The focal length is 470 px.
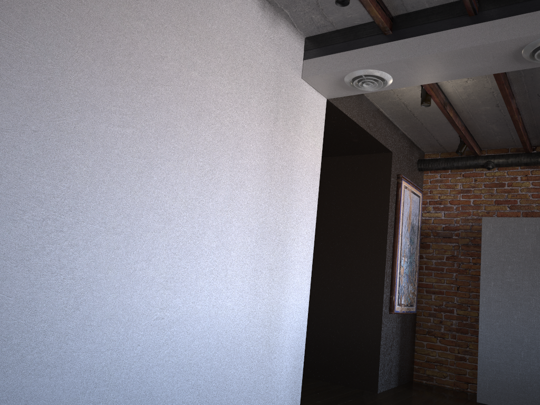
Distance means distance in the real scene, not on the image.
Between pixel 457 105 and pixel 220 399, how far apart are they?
130 inches

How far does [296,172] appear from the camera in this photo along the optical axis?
3299 millimetres

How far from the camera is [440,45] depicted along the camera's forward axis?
2820 mm

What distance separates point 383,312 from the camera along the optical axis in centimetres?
466

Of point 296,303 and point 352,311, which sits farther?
point 352,311

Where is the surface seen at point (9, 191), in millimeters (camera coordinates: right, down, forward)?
(-929, -49, 1670)

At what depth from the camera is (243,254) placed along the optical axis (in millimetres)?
2792

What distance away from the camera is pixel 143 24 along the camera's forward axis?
2173 mm

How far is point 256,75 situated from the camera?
2.91 m

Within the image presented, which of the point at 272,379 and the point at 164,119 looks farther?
the point at 272,379

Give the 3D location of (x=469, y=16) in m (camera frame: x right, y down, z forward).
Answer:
(1.17, -1.11, 2.75)

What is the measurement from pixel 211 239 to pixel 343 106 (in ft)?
6.41

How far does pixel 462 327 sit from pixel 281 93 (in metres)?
3.63

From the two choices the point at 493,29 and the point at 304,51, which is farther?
the point at 304,51

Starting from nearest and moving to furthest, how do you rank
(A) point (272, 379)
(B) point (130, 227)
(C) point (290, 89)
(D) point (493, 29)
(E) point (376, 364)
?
(B) point (130, 227) → (D) point (493, 29) → (A) point (272, 379) → (C) point (290, 89) → (E) point (376, 364)

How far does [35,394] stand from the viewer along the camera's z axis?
5.71ft

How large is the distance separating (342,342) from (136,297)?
316cm

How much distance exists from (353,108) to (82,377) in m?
3.08

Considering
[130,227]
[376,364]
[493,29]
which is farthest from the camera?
[376,364]

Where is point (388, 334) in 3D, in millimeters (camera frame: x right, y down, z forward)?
(1206, 1315, 4763)

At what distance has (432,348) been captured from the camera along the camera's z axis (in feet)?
17.6

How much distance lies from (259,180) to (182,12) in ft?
3.49

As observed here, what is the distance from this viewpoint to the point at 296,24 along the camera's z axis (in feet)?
10.7
